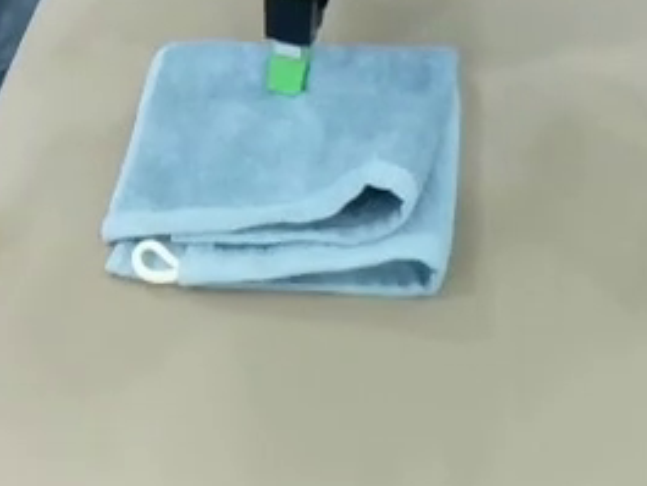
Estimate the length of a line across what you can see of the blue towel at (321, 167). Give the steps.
True span ≈ 19.8 cm
Endpoints: (126, 158), (458, 174)
Span in the image = √((458 - 126)² + (174 - 158)²) = 332 px
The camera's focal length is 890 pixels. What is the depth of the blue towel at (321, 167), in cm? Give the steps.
Distance from the camera = focal length × true span / span in the image = 890 × 19.8 / 332 = 53.1 cm
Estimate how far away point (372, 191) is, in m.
0.490
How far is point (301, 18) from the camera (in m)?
0.446
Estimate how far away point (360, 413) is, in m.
0.428
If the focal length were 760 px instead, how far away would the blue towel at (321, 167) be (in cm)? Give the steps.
Distance from the camera = focal length × true span / span in the image = 760 × 19.8 / 332 = 45.3 cm
